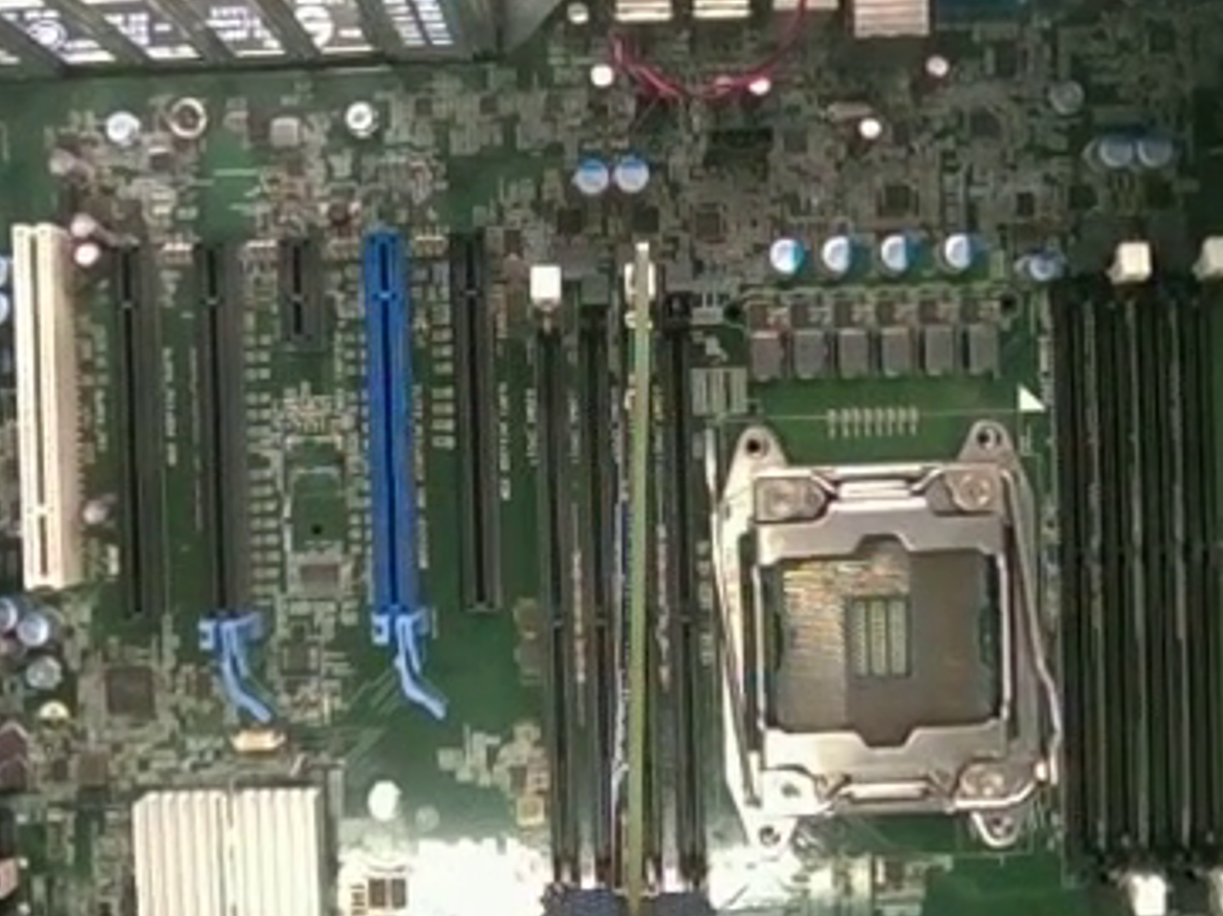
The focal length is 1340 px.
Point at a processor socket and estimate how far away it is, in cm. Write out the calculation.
Location: (880, 583)
Edges: (882, 466), (888, 810)
Apparent size = √((888 - 882)² + (810 - 466)²) = 344 px
Real size ≈ 8.3 cm
Depth = focal length · real size / apparent size = 1340 · 8.3 / 344 = 32.3 cm
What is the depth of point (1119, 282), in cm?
31.0
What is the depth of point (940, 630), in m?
0.318
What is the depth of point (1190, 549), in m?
0.318
